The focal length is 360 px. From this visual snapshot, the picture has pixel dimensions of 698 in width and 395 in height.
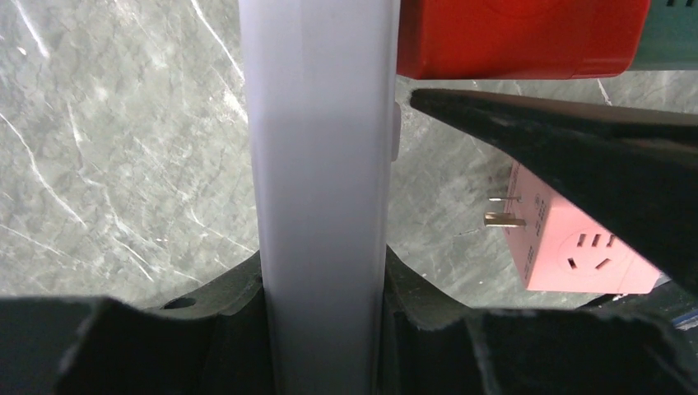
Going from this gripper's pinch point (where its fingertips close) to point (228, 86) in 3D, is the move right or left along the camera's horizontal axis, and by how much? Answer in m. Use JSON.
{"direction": "left", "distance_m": 0.055}

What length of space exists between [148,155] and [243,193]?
0.184 feet

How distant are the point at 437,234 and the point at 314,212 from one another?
17.4 centimetres

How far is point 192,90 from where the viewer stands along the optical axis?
18.1 centimetres

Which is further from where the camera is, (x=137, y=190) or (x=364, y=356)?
(x=137, y=190)

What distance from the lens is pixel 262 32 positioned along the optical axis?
6.5cm

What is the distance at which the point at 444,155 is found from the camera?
206 mm

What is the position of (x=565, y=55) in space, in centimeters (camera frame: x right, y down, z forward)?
(5.5, -3.7, 8.9)

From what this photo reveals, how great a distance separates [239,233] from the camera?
23.1cm

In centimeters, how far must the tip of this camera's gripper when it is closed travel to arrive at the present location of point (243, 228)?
10.0

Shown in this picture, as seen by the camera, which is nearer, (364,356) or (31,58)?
(364,356)

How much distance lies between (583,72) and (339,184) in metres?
0.074

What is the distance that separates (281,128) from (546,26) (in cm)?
7.0

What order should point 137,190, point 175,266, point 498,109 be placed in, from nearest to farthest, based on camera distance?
point 498,109
point 137,190
point 175,266

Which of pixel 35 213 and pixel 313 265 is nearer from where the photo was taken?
pixel 313 265

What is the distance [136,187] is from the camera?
0.210m

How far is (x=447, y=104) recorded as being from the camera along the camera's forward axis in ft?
0.269

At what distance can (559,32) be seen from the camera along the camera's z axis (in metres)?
0.087

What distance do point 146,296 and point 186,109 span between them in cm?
15.2

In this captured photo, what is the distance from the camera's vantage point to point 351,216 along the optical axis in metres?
0.078

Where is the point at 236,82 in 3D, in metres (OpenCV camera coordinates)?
(-0.057, -0.059, 0.180)

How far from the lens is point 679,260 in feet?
0.140

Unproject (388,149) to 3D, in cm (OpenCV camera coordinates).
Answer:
(0.9, -1.1, 7.5)

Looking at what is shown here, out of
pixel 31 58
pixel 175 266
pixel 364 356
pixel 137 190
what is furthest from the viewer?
pixel 175 266

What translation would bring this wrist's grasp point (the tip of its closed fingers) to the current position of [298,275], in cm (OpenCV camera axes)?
(-0.5, 0.0, -6.6)

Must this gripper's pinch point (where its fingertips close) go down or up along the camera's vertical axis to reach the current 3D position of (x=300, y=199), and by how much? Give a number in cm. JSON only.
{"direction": "up", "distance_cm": 1.7}

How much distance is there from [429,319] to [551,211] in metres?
0.121
